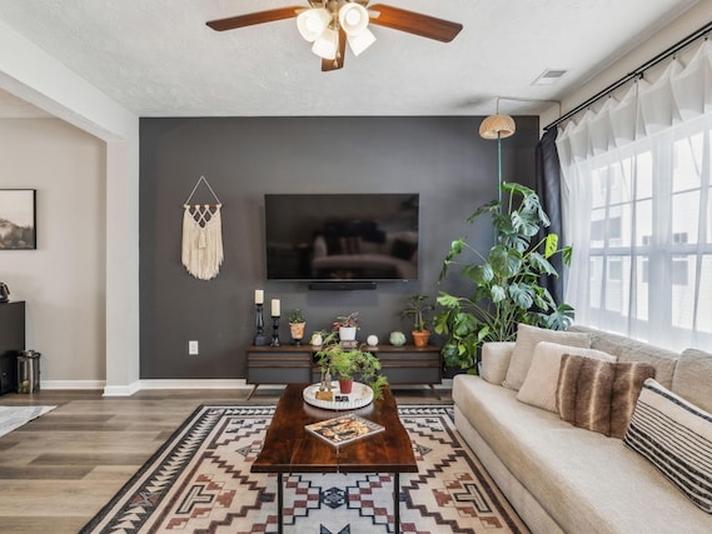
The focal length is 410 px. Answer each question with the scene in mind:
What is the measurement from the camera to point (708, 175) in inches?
86.1

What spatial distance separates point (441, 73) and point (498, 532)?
2.91 meters

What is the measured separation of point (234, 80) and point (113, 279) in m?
2.13

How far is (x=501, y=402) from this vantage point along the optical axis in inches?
95.8

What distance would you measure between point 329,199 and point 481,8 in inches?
75.8

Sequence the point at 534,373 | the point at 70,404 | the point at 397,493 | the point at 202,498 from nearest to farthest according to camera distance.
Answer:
the point at 397,493
the point at 202,498
the point at 534,373
the point at 70,404

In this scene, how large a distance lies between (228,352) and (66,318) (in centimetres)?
163

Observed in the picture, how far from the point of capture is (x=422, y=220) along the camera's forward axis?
400cm

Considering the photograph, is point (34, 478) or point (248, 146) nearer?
point (34, 478)

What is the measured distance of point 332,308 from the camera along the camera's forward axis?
397cm

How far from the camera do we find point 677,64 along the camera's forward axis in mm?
2344

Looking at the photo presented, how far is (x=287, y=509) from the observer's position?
78.2 inches

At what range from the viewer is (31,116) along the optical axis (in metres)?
3.87

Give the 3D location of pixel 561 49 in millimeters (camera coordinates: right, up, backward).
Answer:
(1363, 1451, -2770)

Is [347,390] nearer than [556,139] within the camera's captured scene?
Yes

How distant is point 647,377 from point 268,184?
10.7ft

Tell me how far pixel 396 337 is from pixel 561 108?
2532mm

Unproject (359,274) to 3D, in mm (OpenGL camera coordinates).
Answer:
(31, -71, -3806)

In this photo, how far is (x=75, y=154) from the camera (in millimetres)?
3893

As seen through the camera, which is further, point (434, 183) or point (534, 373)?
point (434, 183)

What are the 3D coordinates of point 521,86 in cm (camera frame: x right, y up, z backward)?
(134, 146, -336)

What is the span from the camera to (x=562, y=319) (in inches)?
129

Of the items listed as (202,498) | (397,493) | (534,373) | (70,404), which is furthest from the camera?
(70,404)
